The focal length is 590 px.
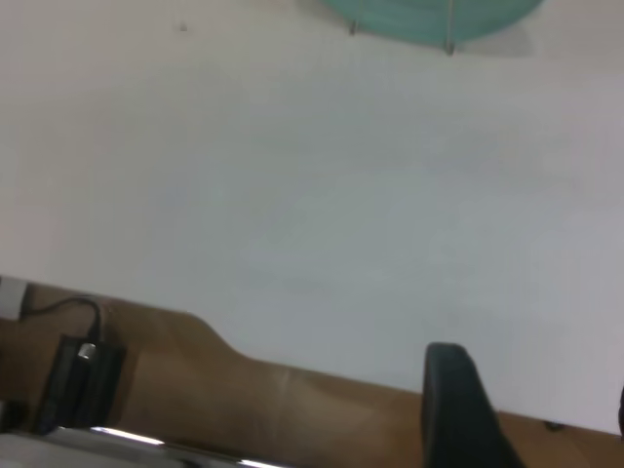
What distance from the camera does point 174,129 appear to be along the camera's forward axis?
50.1cm

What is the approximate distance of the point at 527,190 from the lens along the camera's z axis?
0.47 meters

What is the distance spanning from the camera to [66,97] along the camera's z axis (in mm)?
515

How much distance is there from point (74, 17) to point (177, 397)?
93.2cm

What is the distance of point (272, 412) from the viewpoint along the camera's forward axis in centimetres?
127.1

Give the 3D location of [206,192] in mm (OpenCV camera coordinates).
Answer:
(-82, -38, 484)

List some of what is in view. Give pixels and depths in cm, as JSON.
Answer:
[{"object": "green plate", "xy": [428, 15], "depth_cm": 50.9}]

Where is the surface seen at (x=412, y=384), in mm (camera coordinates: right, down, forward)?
(77, 107, 434)

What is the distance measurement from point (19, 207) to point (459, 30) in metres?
0.39

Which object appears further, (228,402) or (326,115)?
(228,402)

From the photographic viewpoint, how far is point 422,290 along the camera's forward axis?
0.45 m

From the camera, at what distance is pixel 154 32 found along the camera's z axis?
1.728 feet

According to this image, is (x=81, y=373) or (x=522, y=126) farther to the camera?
(x=81, y=373)

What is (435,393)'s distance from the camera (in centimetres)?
10.4

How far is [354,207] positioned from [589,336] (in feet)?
0.65

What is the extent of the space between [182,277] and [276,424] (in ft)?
2.88

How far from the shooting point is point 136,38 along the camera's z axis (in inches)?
20.72

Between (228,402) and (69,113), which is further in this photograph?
(228,402)
